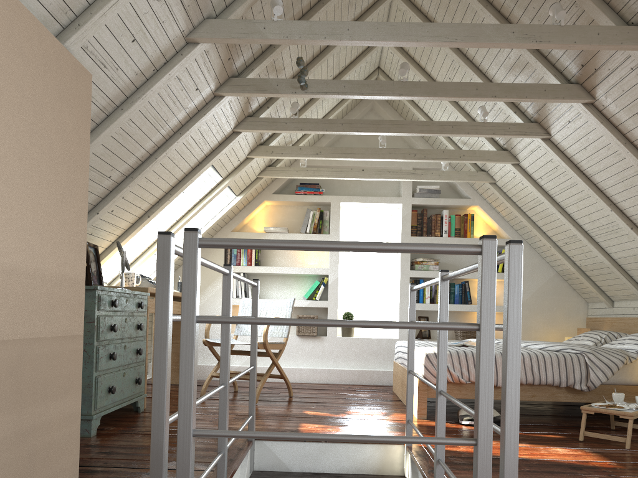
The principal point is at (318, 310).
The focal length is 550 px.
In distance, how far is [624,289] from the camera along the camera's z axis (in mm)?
4477

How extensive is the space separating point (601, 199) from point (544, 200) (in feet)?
2.20

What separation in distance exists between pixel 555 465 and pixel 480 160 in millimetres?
2556

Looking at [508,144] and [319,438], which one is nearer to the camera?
[319,438]

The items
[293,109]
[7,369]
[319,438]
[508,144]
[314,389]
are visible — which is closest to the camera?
[319,438]

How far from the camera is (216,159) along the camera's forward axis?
3757mm

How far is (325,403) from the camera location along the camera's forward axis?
4089 mm

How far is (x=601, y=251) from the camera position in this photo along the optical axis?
4241mm

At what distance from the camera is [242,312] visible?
4.56 m

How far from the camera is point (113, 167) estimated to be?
292 centimetres

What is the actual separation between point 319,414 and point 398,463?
82 cm

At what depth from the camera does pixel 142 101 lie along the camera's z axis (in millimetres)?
2544

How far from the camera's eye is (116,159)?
287 centimetres

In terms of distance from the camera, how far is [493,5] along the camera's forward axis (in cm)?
308

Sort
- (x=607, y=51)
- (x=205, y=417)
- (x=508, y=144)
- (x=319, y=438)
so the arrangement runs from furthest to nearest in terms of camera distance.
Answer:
(x=508, y=144), (x=205, y=417), (x=607, y=51), (x=319, y=438)

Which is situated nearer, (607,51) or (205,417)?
(607,51)

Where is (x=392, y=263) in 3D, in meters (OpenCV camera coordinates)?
(0.75, -0.48, 5.61)

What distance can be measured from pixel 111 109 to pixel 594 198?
3.07 meters

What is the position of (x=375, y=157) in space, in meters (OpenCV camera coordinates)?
(0.44, -1.18, 4.24)

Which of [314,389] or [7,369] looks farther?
[314,389]

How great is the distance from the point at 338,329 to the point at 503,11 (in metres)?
3.23

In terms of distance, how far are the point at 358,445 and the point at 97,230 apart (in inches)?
80.6

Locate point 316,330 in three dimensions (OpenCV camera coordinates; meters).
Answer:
(-0.03, 0.19, 5.32)
